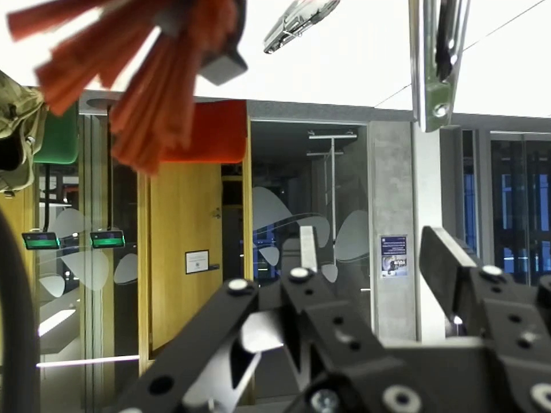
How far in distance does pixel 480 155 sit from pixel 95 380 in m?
4.877

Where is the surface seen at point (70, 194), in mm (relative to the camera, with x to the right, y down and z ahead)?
(-1955, -113, 3878)

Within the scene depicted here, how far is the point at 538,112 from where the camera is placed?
0.985m

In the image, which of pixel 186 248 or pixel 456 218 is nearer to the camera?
pixel 186 248

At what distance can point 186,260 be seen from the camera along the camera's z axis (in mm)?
4267

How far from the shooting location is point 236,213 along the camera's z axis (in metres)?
4.781

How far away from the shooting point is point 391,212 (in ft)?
13.521

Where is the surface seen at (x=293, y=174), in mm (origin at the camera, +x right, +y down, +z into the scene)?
(222, -402, 4854)

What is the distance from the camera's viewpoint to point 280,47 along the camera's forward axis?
570mm

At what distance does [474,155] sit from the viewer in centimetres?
456.1

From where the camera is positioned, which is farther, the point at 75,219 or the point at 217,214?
the point at 217,214

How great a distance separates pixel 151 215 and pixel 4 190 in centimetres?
240.4

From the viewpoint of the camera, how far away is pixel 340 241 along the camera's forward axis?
160.42 inches

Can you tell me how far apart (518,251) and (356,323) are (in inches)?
215.78

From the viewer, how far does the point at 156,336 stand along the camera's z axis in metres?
3.970

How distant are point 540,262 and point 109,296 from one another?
4983 mm

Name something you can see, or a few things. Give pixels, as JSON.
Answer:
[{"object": "metal strip", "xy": [439, 100]}, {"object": "red brush", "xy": [164, 86]}]
